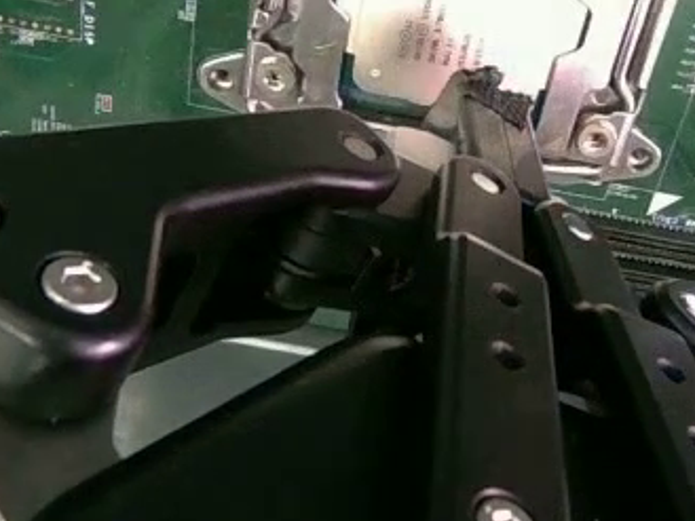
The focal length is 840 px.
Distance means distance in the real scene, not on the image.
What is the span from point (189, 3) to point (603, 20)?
0.278 ft

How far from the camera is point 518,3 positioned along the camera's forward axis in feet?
0.517

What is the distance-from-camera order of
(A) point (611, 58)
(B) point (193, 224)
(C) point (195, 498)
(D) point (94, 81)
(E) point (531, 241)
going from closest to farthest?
(C) point (195, 498) → (B) point (193, 224) → (E) point (531, 241) → (A) point (611, 58) → (D) point (94, 81)

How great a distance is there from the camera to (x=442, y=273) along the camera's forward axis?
0.309 ft

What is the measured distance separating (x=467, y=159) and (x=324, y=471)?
0.061 m

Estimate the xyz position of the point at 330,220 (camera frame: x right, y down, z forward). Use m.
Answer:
(-0.002, -0.005, 0.109)

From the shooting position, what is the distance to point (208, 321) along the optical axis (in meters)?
0.108

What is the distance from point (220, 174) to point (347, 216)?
0.065 feet

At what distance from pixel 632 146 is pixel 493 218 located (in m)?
0.082

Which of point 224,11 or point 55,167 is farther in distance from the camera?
point 224,11

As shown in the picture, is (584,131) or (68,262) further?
(584,131)

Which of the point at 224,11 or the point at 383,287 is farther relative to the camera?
the point at 224,11

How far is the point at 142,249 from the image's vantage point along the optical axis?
0.269ft

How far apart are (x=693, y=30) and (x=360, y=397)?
0.405ft

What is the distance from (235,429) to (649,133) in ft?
0.444

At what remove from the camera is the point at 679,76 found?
0.170 metres

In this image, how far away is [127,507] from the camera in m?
0.065

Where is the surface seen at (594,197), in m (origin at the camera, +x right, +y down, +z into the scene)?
(0.057, -0.015, 0.188)

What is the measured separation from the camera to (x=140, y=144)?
3.75 inches

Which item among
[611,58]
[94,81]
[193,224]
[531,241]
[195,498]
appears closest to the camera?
[195,498]

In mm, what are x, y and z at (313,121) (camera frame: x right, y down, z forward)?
(-5, -19, 114)

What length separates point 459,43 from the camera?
163mm

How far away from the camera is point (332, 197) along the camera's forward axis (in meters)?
0.106
